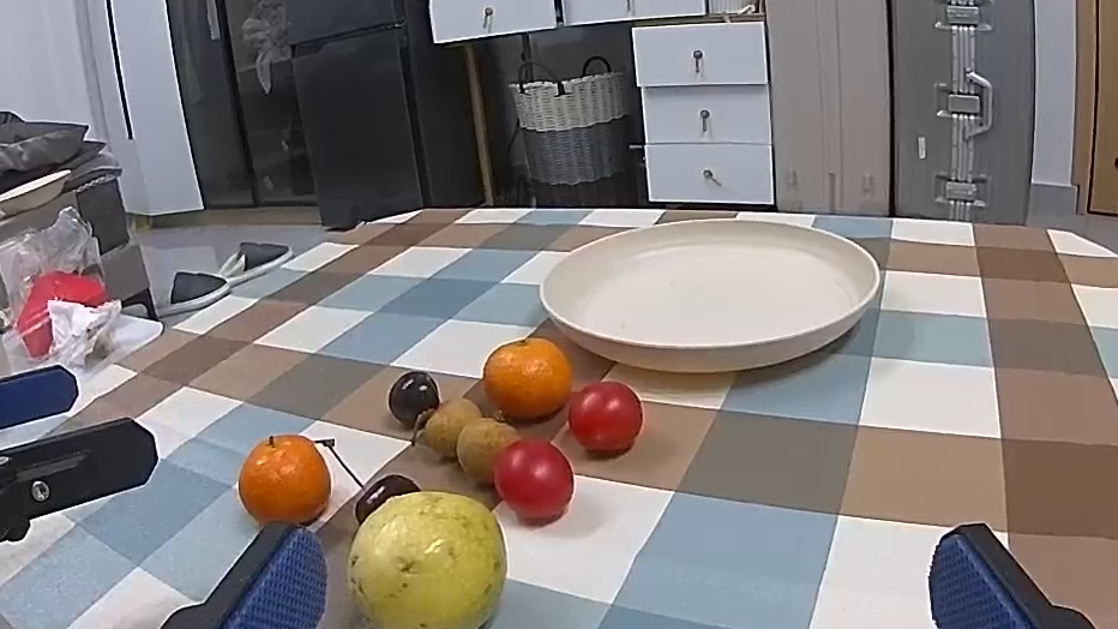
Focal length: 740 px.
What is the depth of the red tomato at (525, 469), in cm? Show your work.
Real size ≈ 3.2 cm
Endpoints: (504, 448), (564, 508)
Size in the image = √((564 − 504)² + (508 − 448)²) = 85 px
Depth = focal length × real size / size in the image = 740 × 3.2 / 85 = 27.9 cm
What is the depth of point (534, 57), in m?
2.368
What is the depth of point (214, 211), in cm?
278.4
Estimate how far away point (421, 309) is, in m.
0.487
